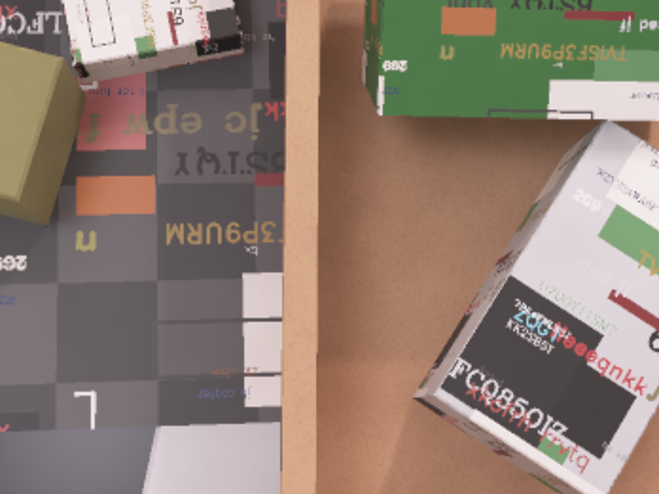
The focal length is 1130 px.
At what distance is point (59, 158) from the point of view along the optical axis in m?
0.452

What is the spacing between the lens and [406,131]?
0.474 metres

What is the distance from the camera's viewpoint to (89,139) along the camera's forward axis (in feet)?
1.541

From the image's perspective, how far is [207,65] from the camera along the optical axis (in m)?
0.477

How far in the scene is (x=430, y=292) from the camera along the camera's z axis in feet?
1.524

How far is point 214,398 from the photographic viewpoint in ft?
1.500
